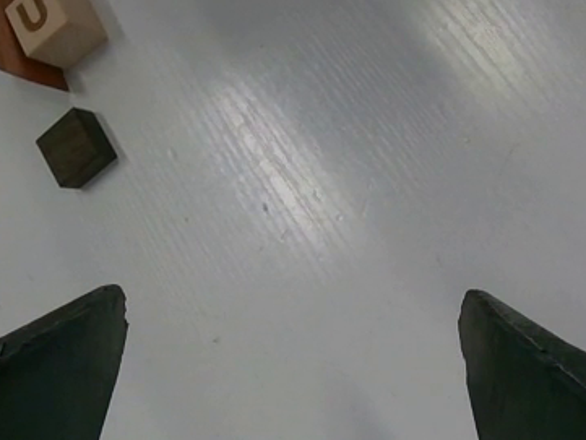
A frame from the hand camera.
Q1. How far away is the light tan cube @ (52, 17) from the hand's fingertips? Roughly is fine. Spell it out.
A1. Two hundred twenty-six millimetres.

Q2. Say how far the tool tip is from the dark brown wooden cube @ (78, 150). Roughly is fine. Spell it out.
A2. Two hundred seven millimetres.

